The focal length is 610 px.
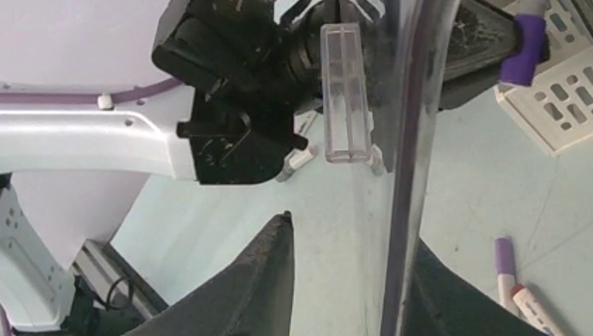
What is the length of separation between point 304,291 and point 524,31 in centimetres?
40.3

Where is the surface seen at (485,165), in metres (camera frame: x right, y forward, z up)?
(0.164, 0.515, 0.003)

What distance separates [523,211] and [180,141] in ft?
0.88

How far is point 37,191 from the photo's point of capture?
987mm

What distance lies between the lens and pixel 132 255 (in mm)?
910

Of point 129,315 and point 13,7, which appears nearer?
point 129,315

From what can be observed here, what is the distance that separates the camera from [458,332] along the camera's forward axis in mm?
77

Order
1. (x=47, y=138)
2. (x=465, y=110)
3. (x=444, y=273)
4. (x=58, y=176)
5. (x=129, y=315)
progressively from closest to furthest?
1. (x=444, y=273)
2. (x=47, y=138)
3. (x=465, y=110)
4. (x=129, y=315)
5. (x=58, y=176)

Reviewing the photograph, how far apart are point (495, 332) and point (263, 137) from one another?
1.109 feet

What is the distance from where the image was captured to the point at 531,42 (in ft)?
0.86

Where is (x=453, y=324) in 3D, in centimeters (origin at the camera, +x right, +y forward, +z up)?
(2.1, 8.1, -2.1)

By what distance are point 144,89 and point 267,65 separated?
0.11 meters

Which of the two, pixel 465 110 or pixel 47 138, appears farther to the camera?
pixel 465 110

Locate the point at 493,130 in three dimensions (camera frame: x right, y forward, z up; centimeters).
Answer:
(17.6, 52.5, 3.4)

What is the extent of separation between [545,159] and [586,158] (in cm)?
3.4

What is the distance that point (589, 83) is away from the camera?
412 mm

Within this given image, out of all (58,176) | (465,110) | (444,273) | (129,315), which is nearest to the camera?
(444,273)

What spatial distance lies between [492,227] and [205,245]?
0.41m

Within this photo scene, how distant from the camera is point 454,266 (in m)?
0.49

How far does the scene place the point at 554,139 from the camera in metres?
0.46

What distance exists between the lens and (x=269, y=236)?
0.415ft

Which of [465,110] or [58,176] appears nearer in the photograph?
[465,110]

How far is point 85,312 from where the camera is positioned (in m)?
0.72
